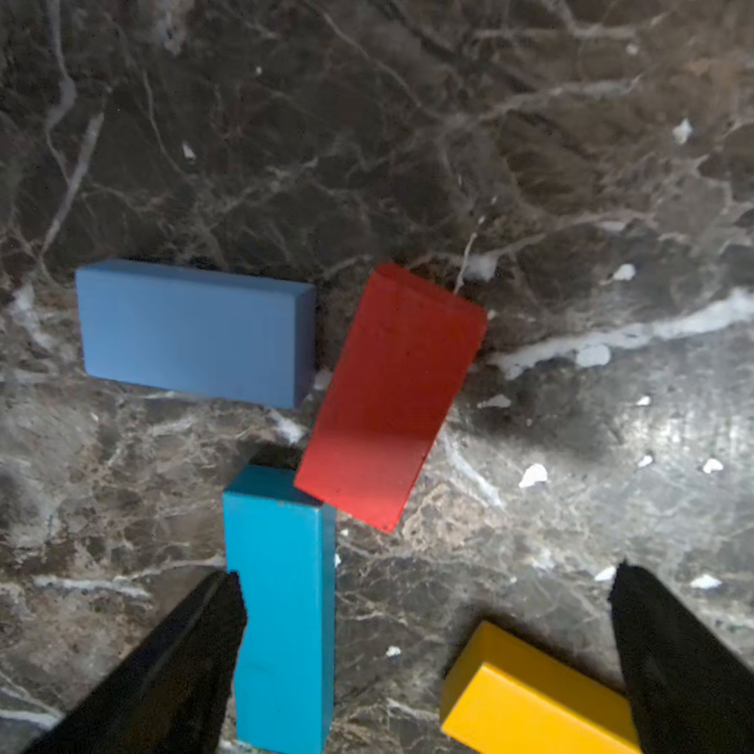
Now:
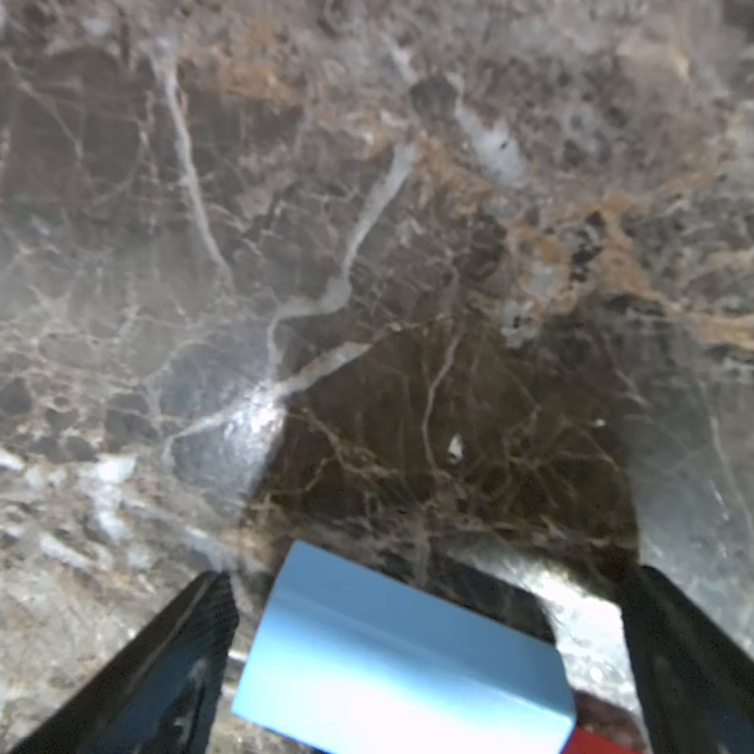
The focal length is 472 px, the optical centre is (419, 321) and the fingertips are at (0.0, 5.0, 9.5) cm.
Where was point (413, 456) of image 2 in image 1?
[168, 175]
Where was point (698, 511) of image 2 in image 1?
[361, 93]
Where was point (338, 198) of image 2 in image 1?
[34, 25]
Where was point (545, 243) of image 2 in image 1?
out of view
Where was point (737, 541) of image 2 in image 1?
[400, 99]
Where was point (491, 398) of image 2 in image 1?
[186, 100]
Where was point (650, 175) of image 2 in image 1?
out of view
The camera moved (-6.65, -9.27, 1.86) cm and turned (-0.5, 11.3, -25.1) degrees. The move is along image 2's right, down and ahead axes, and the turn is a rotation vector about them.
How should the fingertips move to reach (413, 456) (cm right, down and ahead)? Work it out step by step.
Match in image 1: (168, 175)
Lens distortion: small
Without the rotation = (168, 175) rotated by (0.5, -11.3, 25.1) degrees = (138, 27)
Parallax in y = 27 - 456 = -429 px
Pixels from centre = 27 - 321 = -294 px
Depth = (focal length * move down - pixels from centre * move ahead) / parallax = (472 * (-9.27) - (-294) * 1.86) / (-429) = (-4375.44 - (-546.84)) / (-429) = -3828.6 / (-429) = 8.9 cm
Right of the camera ≈ -0.1 cm
Down from the camera ≈ 2.4 cm
From the fingertips = (right, down, depth) - fingertips = (-0.1, 2.4, 8.9) - (0.0, 5.0, 9.5) = (-0.1, -2.6, -0.6) cm
If I closed now, would that point be between the fingertips? no
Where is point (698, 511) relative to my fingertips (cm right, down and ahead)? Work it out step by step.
Match in image 1: (361, 93)
Lens distortion: small
Without the rotation = (361, 93) rotated by (0.5, -11.3, 25.1) degrees = (374, 59)
Parallax in y = 59 - 511 = -452 px
Pixels from centre = 59 - 321 = -262 px
Depth = (focal length * move down - pixels from centre * move ahead) / parallax = (472 * (-9.27) - (-262) * 1.86) / (-452) = (-4375.44 - (-487.32)) / (-452) = -3888.12 / (-452) = 8.6 cm
Right of the camera ≈ 5.1 cm
Down from the camera ≈ 3.3 cm
From the fingertips = (right, down, depth) - fingertips = (5.1, 3.3, 8.6) - (0.0, 5.0, 9.5) = (5.1, -1.7, -0.9) cm
If I closed now, would that point be between the fingertips? no
